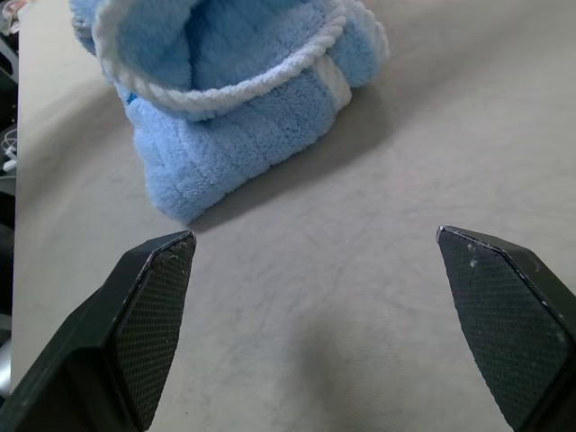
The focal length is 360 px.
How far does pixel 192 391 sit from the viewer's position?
0.13 meters

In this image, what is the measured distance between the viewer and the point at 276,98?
143 mm

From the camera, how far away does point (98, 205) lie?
20.9 centimetres

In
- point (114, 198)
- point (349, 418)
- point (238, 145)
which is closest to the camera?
point (349, 418)

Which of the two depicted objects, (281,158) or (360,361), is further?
(281,158)

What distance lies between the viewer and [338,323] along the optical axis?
0.407 ft

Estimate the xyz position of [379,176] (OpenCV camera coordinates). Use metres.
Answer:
(0.041, -0.017, 0.151)

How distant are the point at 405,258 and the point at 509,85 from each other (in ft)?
0.30

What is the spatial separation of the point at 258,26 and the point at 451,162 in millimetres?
101

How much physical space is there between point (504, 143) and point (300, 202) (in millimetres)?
85

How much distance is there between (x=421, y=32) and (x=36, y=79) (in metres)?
0.36

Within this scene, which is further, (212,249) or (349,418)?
(212,249)

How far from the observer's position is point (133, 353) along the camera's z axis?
0.205ft

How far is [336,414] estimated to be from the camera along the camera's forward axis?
110 mm

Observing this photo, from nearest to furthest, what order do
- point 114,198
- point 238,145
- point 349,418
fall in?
point 349,418 → point 238,145 → point 114,198

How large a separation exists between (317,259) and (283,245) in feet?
0.05

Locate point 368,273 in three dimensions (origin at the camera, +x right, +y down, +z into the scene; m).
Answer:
(0.031, 0.021, 0.130)

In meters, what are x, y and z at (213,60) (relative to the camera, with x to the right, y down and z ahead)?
(-0.032, -0.072, 0.163)

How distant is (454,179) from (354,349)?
0.249ft

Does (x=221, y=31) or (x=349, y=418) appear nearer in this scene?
(x=349, y=418)

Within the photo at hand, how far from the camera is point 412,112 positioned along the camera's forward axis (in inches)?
6.39

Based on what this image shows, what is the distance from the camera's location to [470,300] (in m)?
0.08

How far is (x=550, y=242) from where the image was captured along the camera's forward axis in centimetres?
11.3
